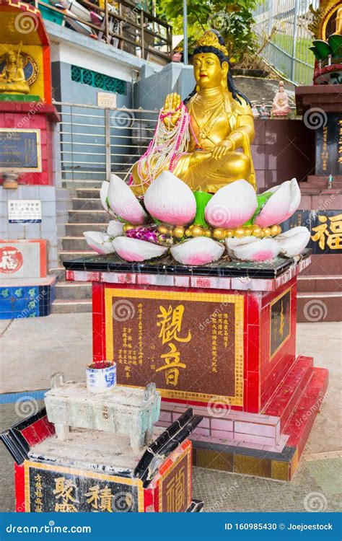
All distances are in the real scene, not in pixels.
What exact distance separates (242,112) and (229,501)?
2662 millimetres

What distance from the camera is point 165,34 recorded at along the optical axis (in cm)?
1702

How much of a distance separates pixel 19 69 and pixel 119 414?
7.57 meters

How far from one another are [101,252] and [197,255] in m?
0.88

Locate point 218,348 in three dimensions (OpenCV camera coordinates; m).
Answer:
(0.28, 0.46, 3.14)

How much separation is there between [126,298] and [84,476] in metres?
1.33

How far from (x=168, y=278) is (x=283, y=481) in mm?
1295

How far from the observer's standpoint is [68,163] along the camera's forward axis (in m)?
11.2

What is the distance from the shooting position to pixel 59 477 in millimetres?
2209

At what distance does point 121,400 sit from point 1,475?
1.15m

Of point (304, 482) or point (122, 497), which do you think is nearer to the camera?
point (122, 497)

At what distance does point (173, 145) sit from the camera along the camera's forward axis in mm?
3822

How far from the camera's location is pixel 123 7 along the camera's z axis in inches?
555

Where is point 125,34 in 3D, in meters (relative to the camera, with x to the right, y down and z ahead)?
(-1.24, -6.38, 14.34)

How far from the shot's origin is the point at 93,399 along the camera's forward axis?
89.9 inches

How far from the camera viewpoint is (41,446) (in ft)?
7.57

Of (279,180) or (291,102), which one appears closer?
(279,180)

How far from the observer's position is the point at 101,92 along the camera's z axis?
11344 mm

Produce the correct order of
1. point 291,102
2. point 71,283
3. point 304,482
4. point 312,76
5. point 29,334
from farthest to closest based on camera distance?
1. point 312,76
2. point 291,102
3. point 71,283
4. point 29,334
5. point 304,482

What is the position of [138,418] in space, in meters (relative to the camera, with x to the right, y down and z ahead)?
(-0.13, 0.61, 2.18)

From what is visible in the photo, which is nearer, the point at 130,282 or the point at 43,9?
the point at 130,282

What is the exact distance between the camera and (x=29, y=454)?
225cm

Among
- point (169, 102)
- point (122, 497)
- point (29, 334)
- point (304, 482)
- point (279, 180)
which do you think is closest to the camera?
point (122, 497)
